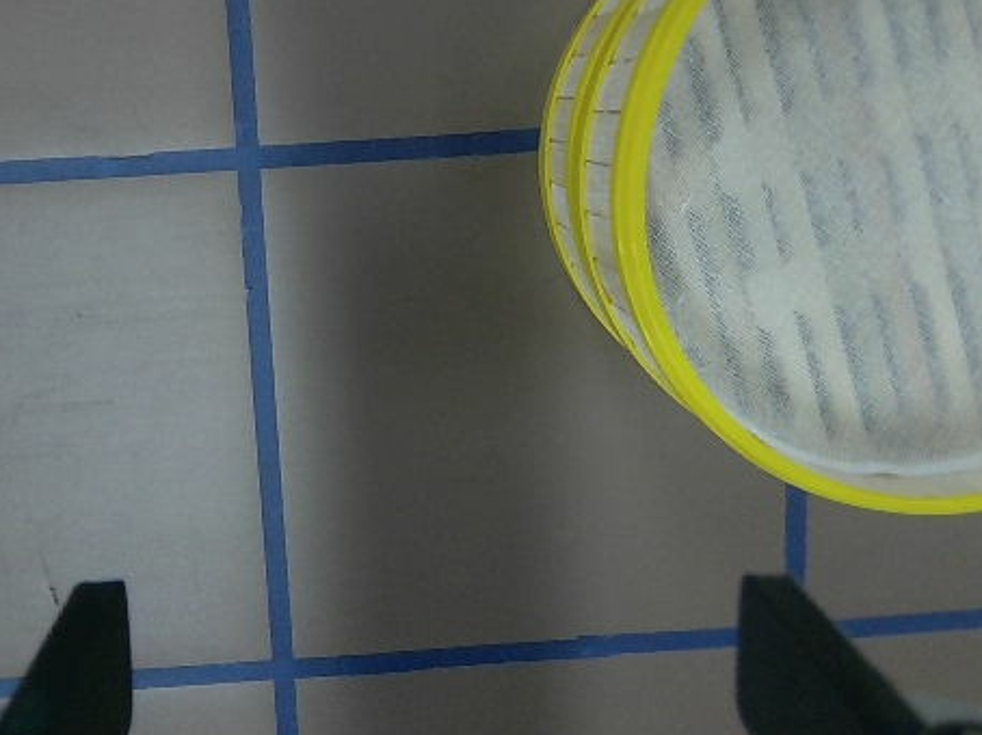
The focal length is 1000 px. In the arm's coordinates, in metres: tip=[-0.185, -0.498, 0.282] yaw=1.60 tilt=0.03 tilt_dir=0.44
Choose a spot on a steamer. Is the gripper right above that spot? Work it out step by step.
Steamer: pixel (831, 154)
Where the gripper would land: (370, 287)
Offset right in the picture ~ 0.160 m
Offset up in the picture ~ 0.061 m
Picture right, in the arm's axes = (cos(yaw), sin(yaw)) = (cos(1.60), sin(1.60)) = (-0.029, 1.000)
Picture up, in the arm's axes = (-sin(yaw), cos(yaw)) = (-1.000, -0.029)
Move = offset right * picture right + offset up * picture up = 0.160 * (-0.029, 1.000) + 0.061 * (-1.000, -0.029) = (-0.066, 0.158) m
Goal = tip + move = (-0.185, -0.498) + (-0.066, 0.158) = (-0.251, -0.340) m
Length of the move = sqrt((-0.066)**2 + 0.158**2) = 0.171 m
Lined up (within 0.02 m)? 0.171 >= 0.02, so no
